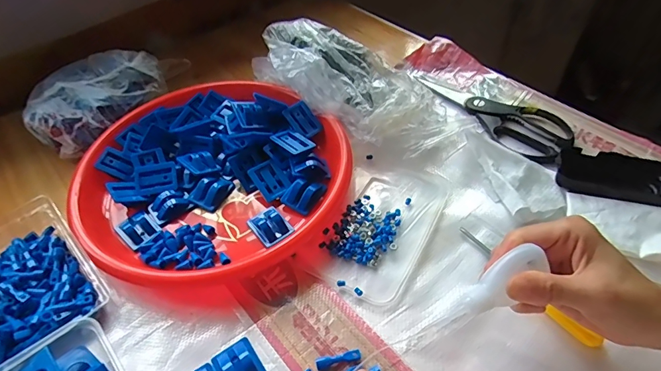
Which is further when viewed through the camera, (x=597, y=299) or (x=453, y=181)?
(x=453, y=181)

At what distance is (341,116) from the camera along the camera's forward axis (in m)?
0.503

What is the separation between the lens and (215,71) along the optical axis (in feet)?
2.163

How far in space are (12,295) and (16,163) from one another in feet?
0.769

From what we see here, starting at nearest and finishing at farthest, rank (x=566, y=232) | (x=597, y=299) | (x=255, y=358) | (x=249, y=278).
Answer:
(x=597, y=299) → (x=566, y=232) → (x=255, y=358) → (x=249, y=278)

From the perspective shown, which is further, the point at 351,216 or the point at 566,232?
the point at 351,216

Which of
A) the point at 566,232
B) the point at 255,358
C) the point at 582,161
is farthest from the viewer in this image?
the point at 582,161

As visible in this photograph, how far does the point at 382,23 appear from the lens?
737mm

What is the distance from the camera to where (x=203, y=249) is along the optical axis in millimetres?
416

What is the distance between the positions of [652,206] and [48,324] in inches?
22.65

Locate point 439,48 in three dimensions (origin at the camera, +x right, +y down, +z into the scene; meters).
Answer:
(0.164, -0.207, 0.634)

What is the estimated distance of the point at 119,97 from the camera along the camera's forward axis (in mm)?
548

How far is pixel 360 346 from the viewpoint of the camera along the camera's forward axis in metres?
0.352

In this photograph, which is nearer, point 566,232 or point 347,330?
point 566,232

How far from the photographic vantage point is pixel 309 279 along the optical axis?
15.70 inches

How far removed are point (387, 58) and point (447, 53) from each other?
0.100 meters

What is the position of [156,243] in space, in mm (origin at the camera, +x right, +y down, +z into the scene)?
(-177, 59, 425)

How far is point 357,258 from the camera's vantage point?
40.5 cm

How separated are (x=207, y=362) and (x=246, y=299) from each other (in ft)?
0.205

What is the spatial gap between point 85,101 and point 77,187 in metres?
0.138

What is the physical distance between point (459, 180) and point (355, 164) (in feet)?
0.401

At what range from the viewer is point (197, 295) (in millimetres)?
388

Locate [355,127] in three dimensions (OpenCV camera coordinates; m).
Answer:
(0.030, -0.069, 0.496)
